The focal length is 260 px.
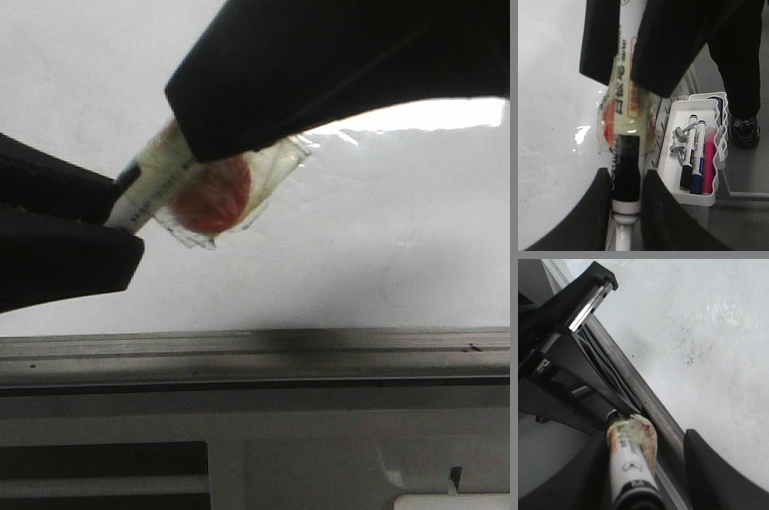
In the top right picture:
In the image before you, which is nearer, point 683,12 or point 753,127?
point 683,12

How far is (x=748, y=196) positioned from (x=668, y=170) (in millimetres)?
733

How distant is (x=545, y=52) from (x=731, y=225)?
974mm

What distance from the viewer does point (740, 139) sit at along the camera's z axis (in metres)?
1.168

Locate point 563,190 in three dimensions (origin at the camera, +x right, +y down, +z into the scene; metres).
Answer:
(-0.062, 0.051, 0.201)

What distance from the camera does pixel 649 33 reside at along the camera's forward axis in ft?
0.298

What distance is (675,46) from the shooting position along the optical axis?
93 mm

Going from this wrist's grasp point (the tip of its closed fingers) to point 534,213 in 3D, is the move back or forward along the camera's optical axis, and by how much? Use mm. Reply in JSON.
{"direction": "forward", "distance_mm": 66}

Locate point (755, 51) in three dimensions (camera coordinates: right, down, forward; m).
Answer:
(0.347, -0.232, 0.822)

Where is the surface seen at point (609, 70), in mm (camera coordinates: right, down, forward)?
(-16, -26, 122)

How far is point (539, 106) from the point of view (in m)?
0.226

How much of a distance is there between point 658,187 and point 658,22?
59 millimetres

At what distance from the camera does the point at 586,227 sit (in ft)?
0.233

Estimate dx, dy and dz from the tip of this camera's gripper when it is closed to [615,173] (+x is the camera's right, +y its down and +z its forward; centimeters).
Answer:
(-0.5, -0.8, -0.4)

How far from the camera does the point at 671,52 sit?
0.094 metres

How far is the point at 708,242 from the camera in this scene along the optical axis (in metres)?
0.068

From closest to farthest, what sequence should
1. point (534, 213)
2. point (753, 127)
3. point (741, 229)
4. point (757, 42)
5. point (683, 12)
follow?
point (683, 12) < point (534, 213) < point (757, 42) < point (741, 229) < point (753, 127)

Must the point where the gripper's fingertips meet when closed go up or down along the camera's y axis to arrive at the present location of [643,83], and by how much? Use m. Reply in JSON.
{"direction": "up", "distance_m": 0.045}

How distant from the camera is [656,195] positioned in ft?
0.298

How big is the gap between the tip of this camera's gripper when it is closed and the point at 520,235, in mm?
103

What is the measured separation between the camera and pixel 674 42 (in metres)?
0.092

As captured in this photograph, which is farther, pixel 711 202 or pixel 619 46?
pixel 711 202

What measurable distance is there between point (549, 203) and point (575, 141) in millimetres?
57

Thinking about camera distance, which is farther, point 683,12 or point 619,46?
point 619,46

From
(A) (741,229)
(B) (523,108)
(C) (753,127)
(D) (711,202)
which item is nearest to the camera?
(B) (523,108)

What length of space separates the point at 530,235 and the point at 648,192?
12.3cm
